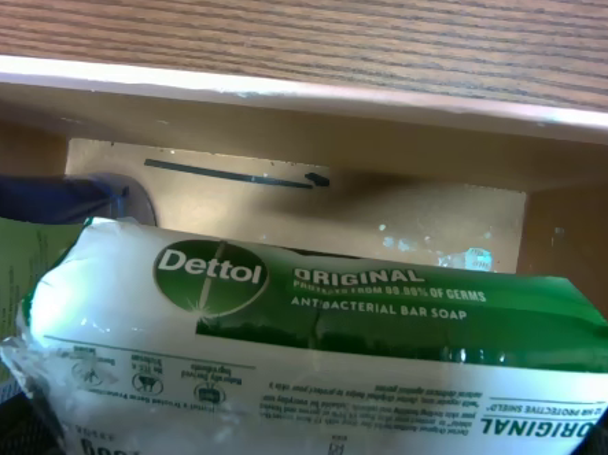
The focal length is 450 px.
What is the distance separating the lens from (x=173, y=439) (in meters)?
0.064

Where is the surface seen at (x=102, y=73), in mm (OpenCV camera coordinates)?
(-34, -26, 75)

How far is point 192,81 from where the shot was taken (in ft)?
0.235

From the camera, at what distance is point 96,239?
0.219ft

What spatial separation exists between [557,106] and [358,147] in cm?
9.4

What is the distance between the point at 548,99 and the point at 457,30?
0.136 ft

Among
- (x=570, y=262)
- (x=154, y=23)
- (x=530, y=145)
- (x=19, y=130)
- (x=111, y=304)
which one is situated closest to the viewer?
(x=111, y=304)

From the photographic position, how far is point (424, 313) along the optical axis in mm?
62

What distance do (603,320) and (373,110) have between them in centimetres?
4.5

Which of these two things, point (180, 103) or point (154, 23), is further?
point (154, 23)

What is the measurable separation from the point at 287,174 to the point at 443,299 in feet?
0.382

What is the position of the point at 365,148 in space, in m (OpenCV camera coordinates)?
(0.016, -0.020, 0.115)

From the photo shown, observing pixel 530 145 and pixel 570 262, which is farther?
pixel 570 262

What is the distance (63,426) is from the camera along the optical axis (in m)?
0.064

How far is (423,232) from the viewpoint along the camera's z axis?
167mm

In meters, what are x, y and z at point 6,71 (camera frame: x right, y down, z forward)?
(-0.053, -0.028, 0.078)

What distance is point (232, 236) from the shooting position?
0.580 ft

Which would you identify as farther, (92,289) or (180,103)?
(180,103)

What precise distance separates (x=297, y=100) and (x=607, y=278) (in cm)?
8.6

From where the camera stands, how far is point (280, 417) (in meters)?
0.061

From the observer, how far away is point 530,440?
0.063m

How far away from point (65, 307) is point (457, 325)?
5.3cm

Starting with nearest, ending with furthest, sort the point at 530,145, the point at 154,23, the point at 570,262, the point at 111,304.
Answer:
the point at 111,304, the point at 530,145, the point at 570,262, the point at 154,23
